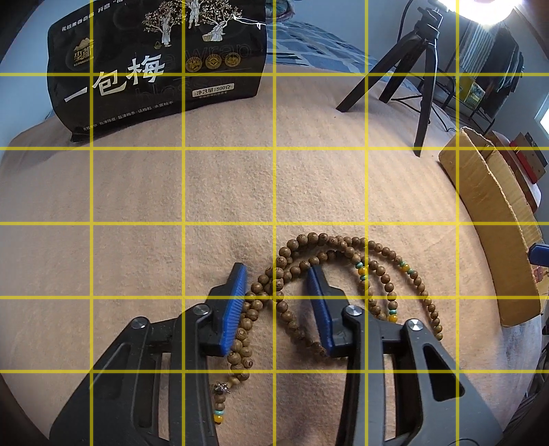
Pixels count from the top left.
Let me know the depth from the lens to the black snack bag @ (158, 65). approx. 5.5 in
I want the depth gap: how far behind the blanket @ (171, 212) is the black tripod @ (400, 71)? approx. 3.4 in
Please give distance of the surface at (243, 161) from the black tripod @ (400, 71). approx. 11.0 in
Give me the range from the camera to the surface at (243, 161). approx. 6.5 in
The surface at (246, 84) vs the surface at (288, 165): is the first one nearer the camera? no
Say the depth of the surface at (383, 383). approx. 1.6 in
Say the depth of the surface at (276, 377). approx. 3.6 in
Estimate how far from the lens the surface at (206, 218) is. approx. 5.3 in
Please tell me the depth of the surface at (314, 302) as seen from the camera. approx. 3.9 in
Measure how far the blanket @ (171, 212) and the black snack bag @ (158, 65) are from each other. approx. 5.9 in
